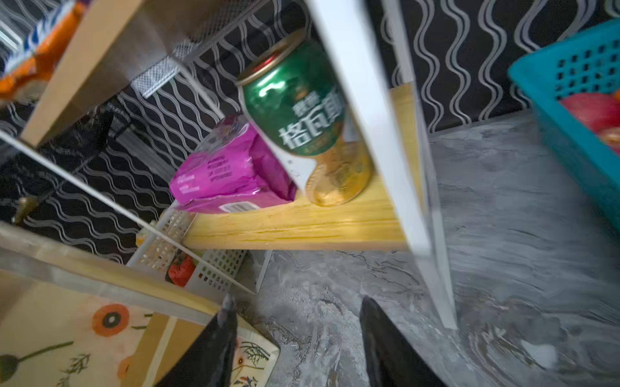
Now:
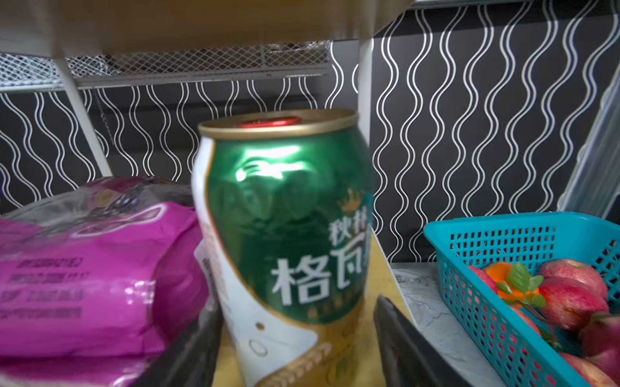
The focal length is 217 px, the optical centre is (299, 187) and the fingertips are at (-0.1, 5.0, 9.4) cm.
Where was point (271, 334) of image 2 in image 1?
[295, 164]
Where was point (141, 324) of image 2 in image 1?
[252, 174]
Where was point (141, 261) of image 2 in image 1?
[243, 150]
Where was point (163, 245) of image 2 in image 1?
[250, 141]
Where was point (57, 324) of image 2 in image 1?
[227, 179]
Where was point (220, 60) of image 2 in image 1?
out of view
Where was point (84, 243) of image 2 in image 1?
[223, 150]
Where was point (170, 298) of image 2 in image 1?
[262, 164]
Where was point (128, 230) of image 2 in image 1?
[236, 140]
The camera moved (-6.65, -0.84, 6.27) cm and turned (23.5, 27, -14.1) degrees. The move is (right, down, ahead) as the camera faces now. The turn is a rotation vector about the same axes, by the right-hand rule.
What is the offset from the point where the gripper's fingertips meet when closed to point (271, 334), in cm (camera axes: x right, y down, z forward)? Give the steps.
Same point in image 1: (295, 164)
Lens distortion: small
With the camera's turn undone = (295, 164) rotated by (-23.5, -27, 14.1) degrees = (175, 244)
Shift in x = 175 - 271 = -96 px
Pixels from centre = 175 - 299 = -124 px
Depth = (focal length * move right - pixels from centre * move ahead) / shift = (217 * (-6.65) - (-124) * 6.27) / (-96) = (-1443.05 - (-777.48)) / (-96) = -665.57 / (-96) = 6.9 cm
Right of the camera ~ -0.9 cm
Down from the camera ~ 4.4 cm
From the fingertips = (right, down, depth) - fingertips = (-0.9, 4.4, 6.9) - (-0.1, 5.0, 9.4) = (-0.8, -0.6, -2.5) cm
Is that point where the fingertips would close? maybe
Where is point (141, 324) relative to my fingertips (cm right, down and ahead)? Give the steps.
Same point in image 1: (252, 174)
Lens distortion: small, but non-square pixels can throw off triangulation
Estimated depth ~ 7.6 cm
Right of the camera ~ -5.5 cm
Down from the camera ~ 4.5 cm
From the fingertips = (right, down, depth) - fingertips = (-5.5, 4.5, 7.6) - (-0.1, 5.0, 9.4) = (-5.4, -0.5, -1.8) cm
Is that point where the fingertips would close? no
